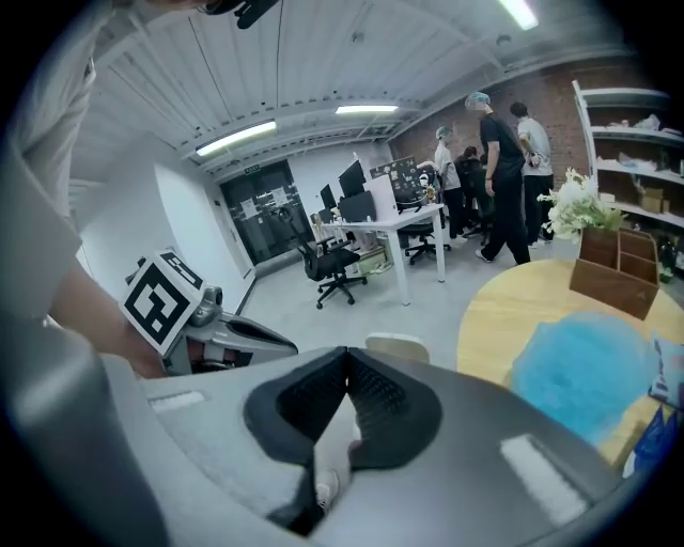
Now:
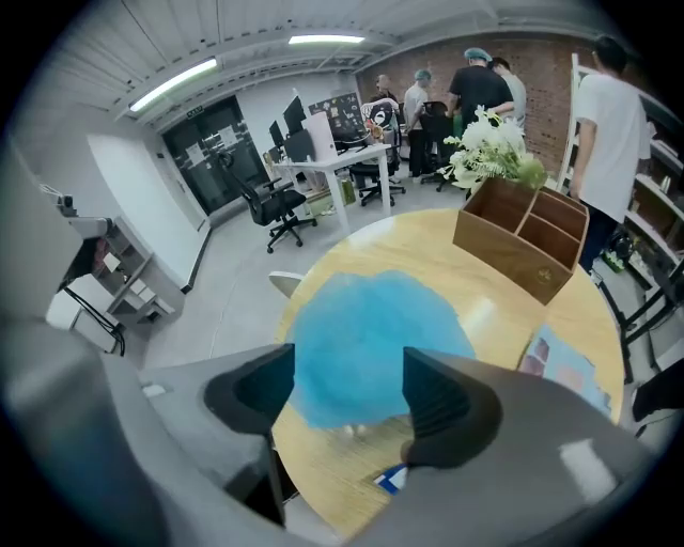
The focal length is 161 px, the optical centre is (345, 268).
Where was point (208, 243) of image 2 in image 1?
[252, 291]
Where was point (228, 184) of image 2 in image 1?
[277, 238]
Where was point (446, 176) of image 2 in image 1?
[548, 230]
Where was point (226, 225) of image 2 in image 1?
[269, 277]
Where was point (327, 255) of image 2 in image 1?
[470, 313]
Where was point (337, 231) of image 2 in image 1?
[390, 289]
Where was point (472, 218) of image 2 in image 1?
[589, 264]
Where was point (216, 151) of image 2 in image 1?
[268, 208]
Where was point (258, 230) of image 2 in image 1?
[303, 285]
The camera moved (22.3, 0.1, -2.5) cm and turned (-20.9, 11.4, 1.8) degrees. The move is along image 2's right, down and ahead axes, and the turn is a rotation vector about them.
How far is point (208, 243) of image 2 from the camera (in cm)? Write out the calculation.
In image 1: (252, 291)
Lens distortion: too large to triangulate
Depth ≈ 268.2 cm
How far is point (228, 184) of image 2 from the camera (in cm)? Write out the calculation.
In image 1: (277, 238)
Lens distortion: too large to triangulate
Depth ≈ 316.6 cm
